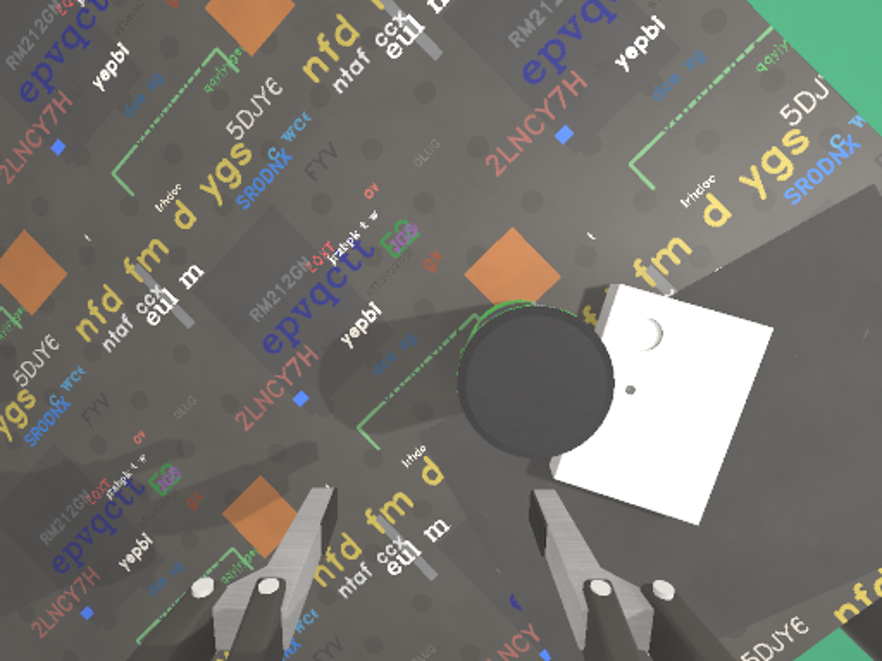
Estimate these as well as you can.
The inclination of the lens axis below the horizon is 82 deg.
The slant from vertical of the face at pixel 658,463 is 90 deg.
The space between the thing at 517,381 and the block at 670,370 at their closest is 1.2 cm.
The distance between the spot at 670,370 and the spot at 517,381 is 14.0 cm.
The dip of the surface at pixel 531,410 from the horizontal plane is 0 deg.
